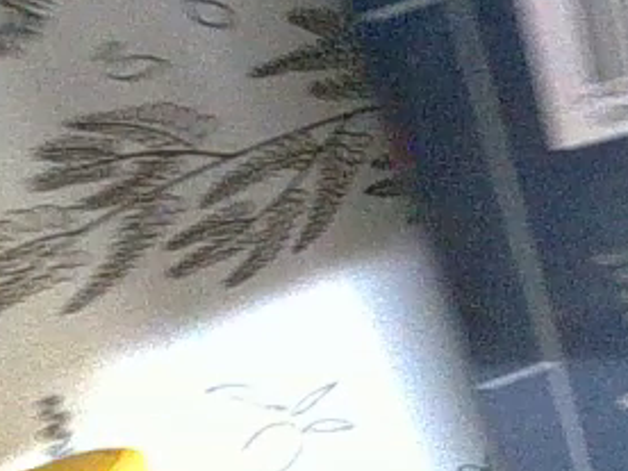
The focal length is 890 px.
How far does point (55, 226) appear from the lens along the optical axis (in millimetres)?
101

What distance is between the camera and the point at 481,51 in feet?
0.29

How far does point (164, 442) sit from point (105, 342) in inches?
0.63

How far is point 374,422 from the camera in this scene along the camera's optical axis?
0.13 meters

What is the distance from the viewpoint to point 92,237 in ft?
0.34

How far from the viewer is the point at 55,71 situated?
0.10 metres

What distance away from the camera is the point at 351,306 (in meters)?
0.12

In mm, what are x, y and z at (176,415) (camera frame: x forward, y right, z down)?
(114, -17, 22)

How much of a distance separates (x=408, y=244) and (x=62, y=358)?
4.6 cm

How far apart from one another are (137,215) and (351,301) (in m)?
0.03

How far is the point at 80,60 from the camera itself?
97 millimetres

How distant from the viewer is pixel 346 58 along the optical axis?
109 mm

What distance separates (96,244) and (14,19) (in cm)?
2.6

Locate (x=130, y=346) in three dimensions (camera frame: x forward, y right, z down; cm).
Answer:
(10.9, -2.2, 1.3)

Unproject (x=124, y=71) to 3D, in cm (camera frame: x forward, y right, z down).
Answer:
(9.9, -2.1, -1.8)

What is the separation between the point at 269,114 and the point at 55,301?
32 millimetres

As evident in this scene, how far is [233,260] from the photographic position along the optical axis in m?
0.11

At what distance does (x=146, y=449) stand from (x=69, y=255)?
28mm
